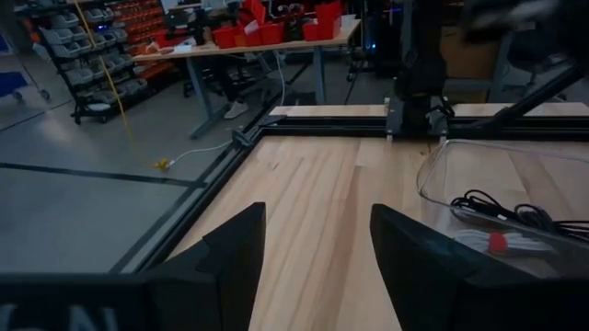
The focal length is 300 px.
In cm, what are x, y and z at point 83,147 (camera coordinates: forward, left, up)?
(298.0, 215.3, 21.0)

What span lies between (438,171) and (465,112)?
259mm

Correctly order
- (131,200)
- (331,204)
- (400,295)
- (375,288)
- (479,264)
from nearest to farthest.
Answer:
(479,264) → (400,295) → (375,288) → (331,204) → (131,200)

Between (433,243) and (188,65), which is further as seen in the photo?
(188,65)

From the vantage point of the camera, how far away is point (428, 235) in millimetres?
79

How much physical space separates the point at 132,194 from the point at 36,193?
876mm

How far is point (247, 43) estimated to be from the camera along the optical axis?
6.962 ft

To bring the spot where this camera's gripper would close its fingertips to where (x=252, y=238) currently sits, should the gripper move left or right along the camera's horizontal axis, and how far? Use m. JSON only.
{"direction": "left", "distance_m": 0.022}

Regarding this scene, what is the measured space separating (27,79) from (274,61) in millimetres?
3136

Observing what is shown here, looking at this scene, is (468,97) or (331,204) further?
(468,97)

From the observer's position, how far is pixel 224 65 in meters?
3.161

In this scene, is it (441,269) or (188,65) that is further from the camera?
(188,65)

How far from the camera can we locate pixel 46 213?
2.088 meters

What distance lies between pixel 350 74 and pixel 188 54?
1.897 m

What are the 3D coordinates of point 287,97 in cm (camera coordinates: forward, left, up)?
(314.8, 9.5, 75.3)

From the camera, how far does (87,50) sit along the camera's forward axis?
3327mm

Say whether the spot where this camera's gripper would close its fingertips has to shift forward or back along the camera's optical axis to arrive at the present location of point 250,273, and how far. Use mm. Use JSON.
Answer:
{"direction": "back", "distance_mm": 26}

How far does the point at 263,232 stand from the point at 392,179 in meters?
0.482

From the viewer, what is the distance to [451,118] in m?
0.646

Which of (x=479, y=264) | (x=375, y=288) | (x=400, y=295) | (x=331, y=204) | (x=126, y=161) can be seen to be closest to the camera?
(x=479, y=264)

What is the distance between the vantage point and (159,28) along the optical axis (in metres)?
4.253

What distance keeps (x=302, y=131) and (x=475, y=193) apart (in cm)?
39.9

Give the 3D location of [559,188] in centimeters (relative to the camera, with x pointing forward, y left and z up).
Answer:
(46.6, -41.5, -3.3)

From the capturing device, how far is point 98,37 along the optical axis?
348.7 cm

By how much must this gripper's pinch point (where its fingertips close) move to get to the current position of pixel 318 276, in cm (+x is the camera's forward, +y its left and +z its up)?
(28.7, -2.0, -12.5)

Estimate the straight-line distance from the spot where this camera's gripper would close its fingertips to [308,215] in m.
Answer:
0.391

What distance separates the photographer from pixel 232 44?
2.214 metres
